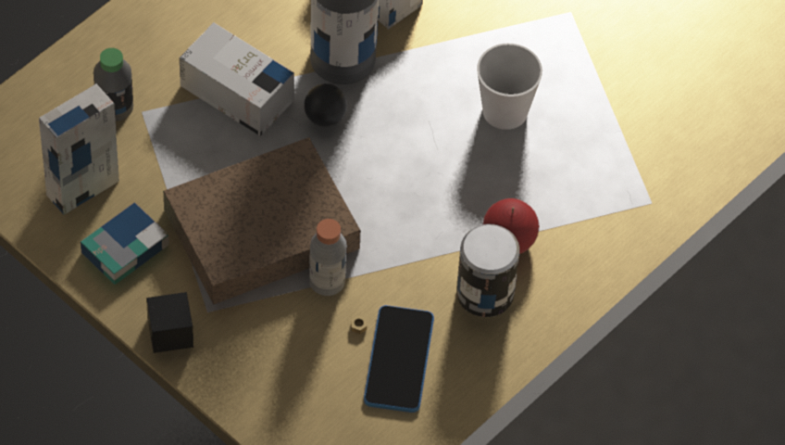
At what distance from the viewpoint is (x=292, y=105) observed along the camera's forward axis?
4226mm

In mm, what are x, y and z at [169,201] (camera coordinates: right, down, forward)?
(-285, -27, 4080)

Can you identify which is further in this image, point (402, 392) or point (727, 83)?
point (727, 83)

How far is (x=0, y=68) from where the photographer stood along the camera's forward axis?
522.7 cm

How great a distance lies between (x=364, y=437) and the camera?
3.952 metres

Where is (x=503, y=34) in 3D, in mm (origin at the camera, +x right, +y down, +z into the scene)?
(149, -253, 4302)

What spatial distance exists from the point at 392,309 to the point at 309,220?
6.18 inches

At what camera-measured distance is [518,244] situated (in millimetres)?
4063

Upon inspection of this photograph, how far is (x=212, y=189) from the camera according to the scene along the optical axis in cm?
409.3

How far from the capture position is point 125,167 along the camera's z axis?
4162mm

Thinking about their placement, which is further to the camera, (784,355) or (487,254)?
(784,355)

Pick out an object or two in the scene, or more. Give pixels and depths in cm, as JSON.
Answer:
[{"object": "cup", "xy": [508, 83], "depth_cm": 423.1}]

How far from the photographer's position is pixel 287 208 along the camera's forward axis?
13.389 feet

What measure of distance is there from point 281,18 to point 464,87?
10.57 inches

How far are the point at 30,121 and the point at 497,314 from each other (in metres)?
0.675

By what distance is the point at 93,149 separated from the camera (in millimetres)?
4052

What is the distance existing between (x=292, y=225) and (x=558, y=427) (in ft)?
1.770
